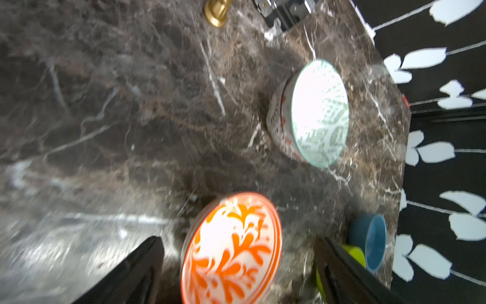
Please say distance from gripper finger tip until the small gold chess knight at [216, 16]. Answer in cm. Roughly 22 centimetres.
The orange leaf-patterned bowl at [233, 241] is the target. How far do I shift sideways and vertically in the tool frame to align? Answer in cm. Go 1 centimetre to the left and 9 centimetres down.
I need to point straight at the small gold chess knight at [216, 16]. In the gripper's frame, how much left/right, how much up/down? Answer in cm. Aligning the claw with the small gold chess knight at [216, 16] in the gripper frame takes 2 centimetres left and 13 centimetres up.
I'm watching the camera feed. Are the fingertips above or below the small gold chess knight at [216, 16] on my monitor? In the 2D image, the fingertips are below the small gold chess knight at [216, 16].
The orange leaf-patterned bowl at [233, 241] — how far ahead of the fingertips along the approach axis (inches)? 3 inches more.
